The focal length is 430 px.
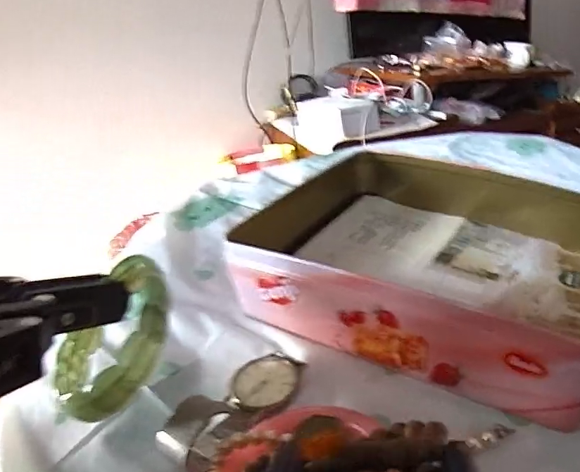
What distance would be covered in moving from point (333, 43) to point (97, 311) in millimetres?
1537

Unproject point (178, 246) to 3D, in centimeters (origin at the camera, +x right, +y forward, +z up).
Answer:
(-7.9, 30.1, -0.5)

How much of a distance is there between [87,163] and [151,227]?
1212mm

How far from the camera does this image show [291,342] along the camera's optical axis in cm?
21.3

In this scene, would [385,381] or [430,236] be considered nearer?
[385,381]

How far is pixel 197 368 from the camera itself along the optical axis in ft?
0.671

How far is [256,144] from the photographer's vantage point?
155.8cm

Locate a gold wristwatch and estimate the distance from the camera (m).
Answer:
[260,385], 0.182 m

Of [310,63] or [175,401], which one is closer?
[175,401]

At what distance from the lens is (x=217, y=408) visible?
6.47 inches

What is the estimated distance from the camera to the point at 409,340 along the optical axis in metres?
0.169

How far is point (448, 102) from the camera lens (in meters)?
1.337

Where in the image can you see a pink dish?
[358,424]

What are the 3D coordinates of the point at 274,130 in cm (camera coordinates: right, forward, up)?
(-6.3, 148.5, 37.0)

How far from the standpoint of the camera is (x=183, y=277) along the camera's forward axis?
0.273 metres

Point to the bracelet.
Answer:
(140, 357)

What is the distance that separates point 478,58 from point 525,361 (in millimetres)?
1421

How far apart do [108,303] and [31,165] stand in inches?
55.57

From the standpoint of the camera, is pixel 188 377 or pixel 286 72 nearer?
pixel 188 377

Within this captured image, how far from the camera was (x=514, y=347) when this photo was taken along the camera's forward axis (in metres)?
0.136
